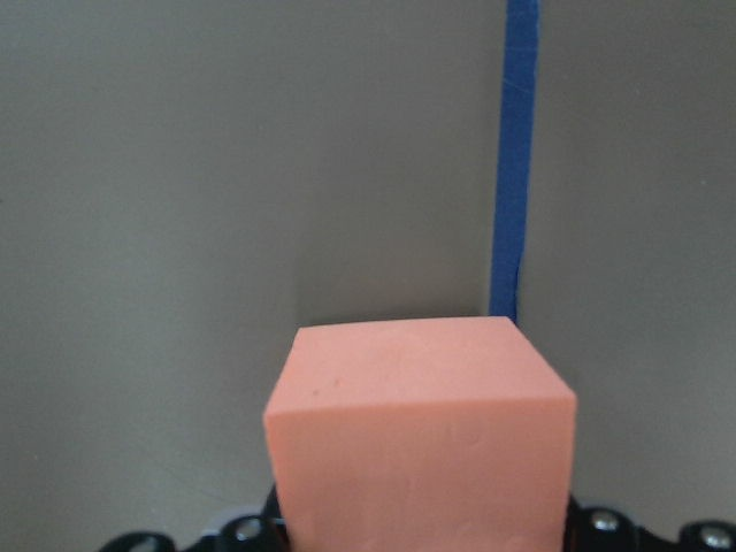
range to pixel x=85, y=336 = 0.17 m
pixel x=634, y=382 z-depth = 0.17 m
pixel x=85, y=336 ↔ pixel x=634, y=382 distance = 0.18 m
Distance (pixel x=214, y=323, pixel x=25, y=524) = 0.10 m
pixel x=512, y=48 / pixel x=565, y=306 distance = 0.08 m
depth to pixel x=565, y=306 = 0.17 m
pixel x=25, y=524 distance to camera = 0.18 m
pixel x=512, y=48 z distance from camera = 0.16 m
